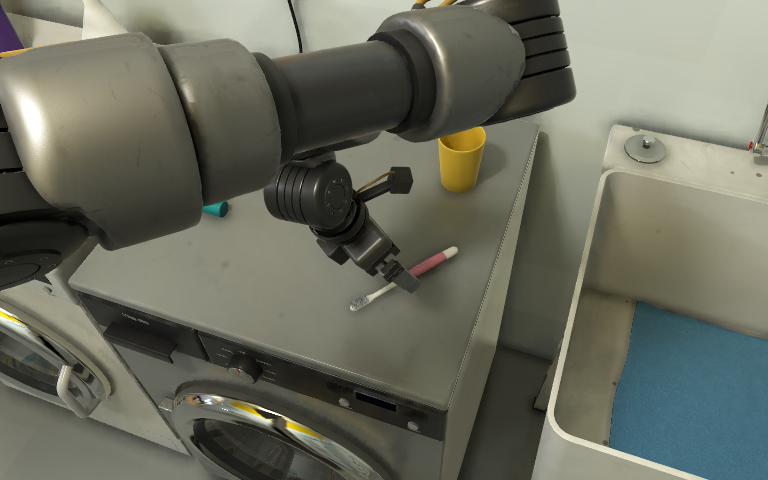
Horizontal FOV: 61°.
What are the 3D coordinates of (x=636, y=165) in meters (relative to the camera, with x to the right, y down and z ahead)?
(0.417, -0.123, 1.077)

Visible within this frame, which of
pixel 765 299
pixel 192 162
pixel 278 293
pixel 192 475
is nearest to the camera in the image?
pixel 192 162

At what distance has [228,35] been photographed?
132.0cm

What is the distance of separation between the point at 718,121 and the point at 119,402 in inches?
53.52

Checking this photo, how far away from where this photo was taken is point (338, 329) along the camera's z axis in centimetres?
91.3

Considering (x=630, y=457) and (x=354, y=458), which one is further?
(x=354, y=458)

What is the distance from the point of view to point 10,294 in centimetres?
119.0

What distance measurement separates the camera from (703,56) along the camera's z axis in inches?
39.45

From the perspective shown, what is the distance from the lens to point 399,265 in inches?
30.73

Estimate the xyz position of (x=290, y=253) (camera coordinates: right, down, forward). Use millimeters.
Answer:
(-144, 21, 1000)

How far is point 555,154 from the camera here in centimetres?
125.2

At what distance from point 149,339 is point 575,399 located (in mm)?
728

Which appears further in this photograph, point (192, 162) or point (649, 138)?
point (649, 138)

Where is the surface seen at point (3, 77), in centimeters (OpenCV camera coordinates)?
(-17.9, -7.7, 30.7)

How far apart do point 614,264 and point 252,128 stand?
1.011m

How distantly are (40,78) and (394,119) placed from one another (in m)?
0.217

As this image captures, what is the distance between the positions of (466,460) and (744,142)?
0.991 m

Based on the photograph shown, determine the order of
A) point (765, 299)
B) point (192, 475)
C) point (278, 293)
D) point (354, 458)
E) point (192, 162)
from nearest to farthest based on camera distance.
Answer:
1. point (192, 162)
2. point (278, 293)
3. point (354, 458)
4. point (765, 299)
5. point (192, 475)

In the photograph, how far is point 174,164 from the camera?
329mm

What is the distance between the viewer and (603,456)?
2.601ft

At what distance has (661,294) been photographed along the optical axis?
1.238 m

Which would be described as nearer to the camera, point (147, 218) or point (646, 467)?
point (147, 218)

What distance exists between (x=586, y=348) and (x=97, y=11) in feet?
3.483
